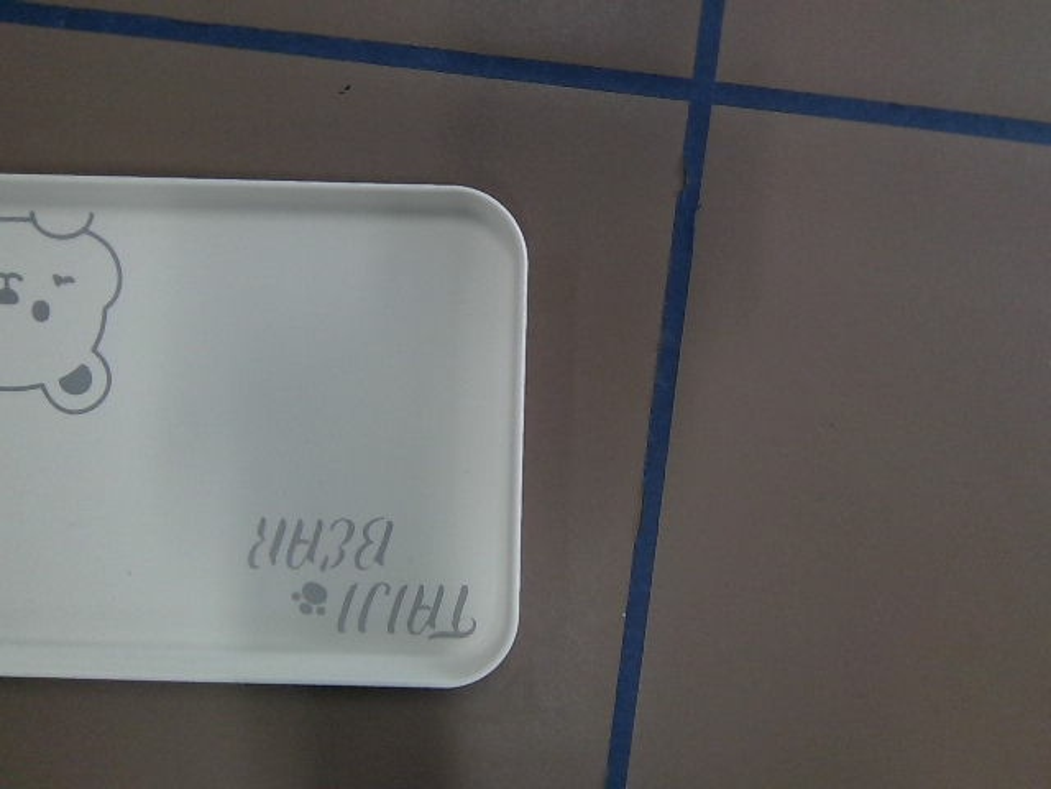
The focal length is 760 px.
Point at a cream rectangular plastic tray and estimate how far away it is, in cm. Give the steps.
Pixel: (260, 377)
Edge pixels: (251, 681), (264, 183)
Size in pixels = √((264 - 251)² + (681 - 183)²) = 498 px
Physical size ≈ 22.6 cm
Depth = focal length × physical size / size in pixels = 760 × 22.6 / 498 = 34.5 cm
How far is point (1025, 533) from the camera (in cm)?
35.7
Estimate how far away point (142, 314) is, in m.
0.344
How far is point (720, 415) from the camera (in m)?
0.351
